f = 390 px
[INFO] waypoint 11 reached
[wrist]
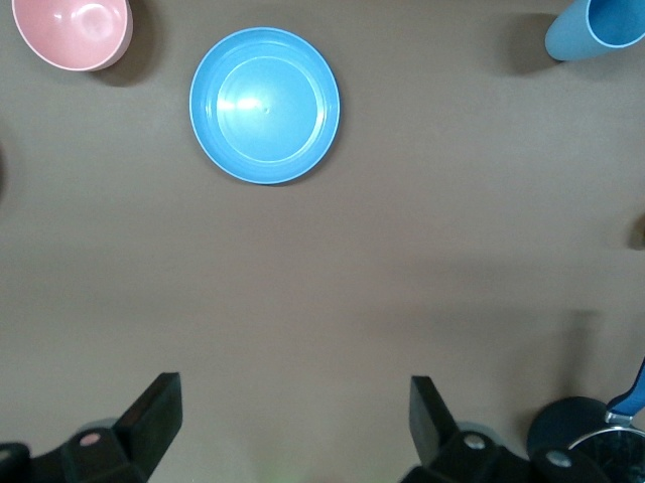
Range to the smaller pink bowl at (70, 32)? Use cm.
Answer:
The depth is 50.6 centimeters.
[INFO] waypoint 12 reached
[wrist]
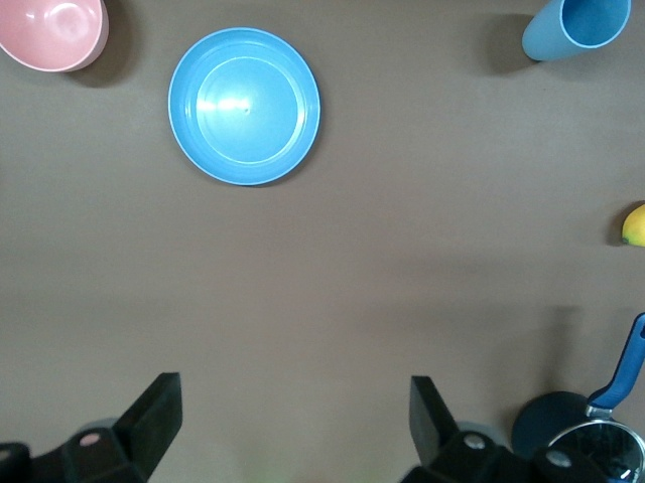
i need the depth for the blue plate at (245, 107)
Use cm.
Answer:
About 52.8 centimeters.
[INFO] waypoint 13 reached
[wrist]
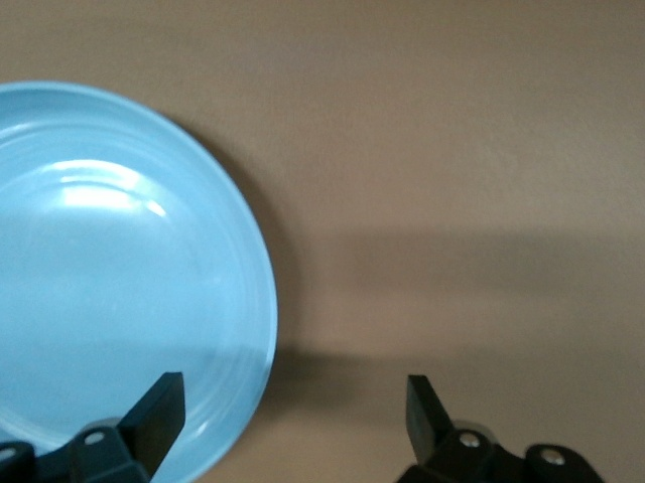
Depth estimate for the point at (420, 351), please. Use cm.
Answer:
It's 19.9 centimeters away.
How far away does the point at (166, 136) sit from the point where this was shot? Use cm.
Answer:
17.0 centimeters or so.
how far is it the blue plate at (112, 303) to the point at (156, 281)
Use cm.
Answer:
About 2.6 centimeters.
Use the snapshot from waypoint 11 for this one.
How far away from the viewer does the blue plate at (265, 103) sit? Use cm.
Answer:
It's about 53.0 centimeters away.
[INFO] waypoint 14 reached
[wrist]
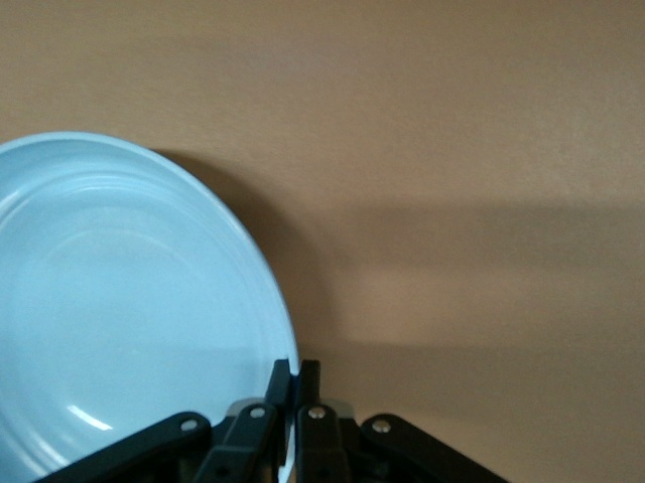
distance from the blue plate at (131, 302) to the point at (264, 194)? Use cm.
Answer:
Best guess: 8.3 centimeters.
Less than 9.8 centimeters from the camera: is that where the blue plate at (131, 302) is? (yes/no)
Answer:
no
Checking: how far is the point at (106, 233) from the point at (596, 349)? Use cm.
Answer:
23.2 centimeters or so.
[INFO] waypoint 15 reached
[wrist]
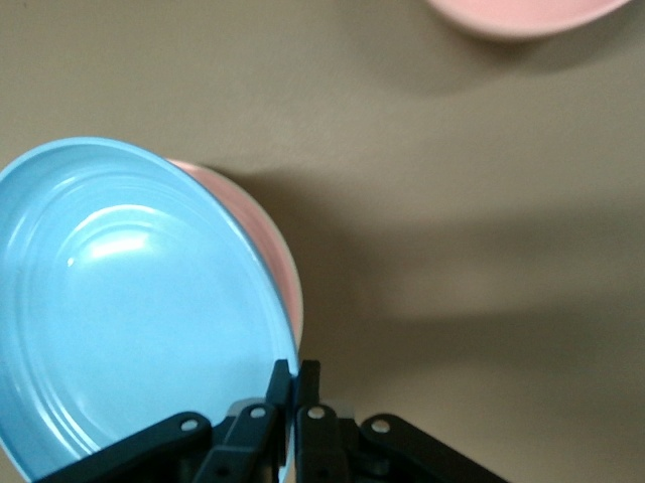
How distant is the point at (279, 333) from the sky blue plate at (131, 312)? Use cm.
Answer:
Estimated: 7.5 centimeters.
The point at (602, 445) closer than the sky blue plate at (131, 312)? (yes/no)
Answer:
no
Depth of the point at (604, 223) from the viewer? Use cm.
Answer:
Around 23.2 centimeters.
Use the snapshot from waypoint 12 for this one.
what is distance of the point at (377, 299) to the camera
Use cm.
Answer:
That's 59.4 centimeters.
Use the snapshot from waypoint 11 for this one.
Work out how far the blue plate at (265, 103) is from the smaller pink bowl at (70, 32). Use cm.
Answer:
26.7 centimeters
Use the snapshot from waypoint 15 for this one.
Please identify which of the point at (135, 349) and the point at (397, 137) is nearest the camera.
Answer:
Closer: the point at (135, 349)
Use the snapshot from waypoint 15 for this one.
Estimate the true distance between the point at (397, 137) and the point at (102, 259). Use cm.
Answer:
Estimated: 18.1 centimeters.
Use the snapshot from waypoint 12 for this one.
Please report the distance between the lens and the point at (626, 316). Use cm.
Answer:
Roughly 61.2 centimeters from the viewpoint.
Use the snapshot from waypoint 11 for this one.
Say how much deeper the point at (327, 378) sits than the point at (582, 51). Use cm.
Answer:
My estimate is 14.8 centimeters.
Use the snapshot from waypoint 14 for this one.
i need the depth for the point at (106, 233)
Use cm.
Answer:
That's 18.0 centimeters.
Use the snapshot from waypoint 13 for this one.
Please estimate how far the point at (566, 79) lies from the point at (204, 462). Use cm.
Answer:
I'd say 25.3 centimeters.
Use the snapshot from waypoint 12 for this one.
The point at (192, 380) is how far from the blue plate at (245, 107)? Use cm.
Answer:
It's about 42.2 centimeters.
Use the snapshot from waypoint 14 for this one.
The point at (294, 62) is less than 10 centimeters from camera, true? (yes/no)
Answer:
no
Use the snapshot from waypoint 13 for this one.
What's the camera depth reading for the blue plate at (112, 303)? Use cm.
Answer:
19.2 centimeters from the camera.
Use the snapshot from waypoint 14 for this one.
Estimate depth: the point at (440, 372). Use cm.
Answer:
It's about 18.4 centimeters away.
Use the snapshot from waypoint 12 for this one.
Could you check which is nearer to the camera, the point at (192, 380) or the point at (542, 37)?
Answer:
The closer one is the point at (542, 37).
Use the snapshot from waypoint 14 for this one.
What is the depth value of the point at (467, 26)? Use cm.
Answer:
It's 16.2 centimeters away.
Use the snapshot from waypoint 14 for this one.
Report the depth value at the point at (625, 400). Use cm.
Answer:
17.9 centimeters or so.
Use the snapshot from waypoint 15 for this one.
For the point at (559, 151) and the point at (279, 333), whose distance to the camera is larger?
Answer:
The point at (559, 151), it's more distant.
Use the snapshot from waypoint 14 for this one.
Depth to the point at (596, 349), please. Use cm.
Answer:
It's about 17.7 centimeters away.
